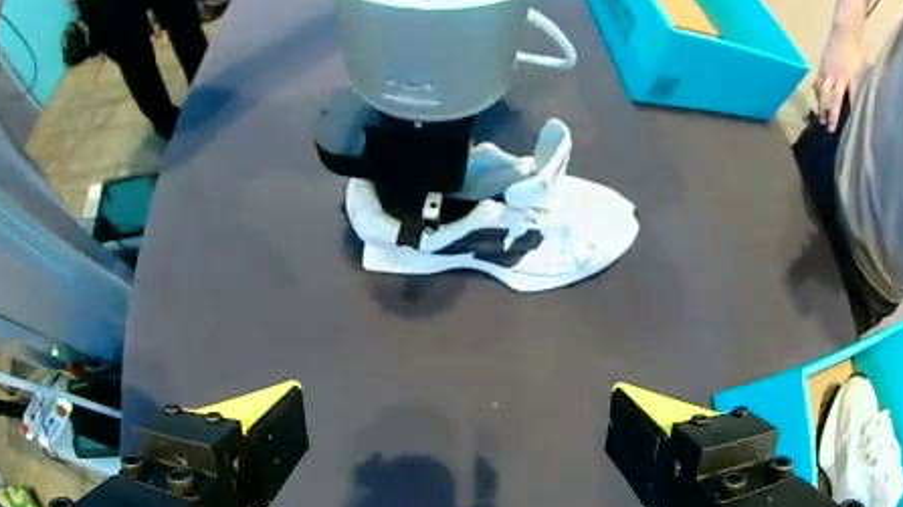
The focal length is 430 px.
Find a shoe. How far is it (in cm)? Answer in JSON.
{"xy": [558, 229], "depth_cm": 38.2}
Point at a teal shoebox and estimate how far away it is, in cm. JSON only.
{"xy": [693, 37], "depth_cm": 43.6}
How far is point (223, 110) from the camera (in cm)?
49.7
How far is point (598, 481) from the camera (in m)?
0.346
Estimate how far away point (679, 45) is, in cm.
45.2
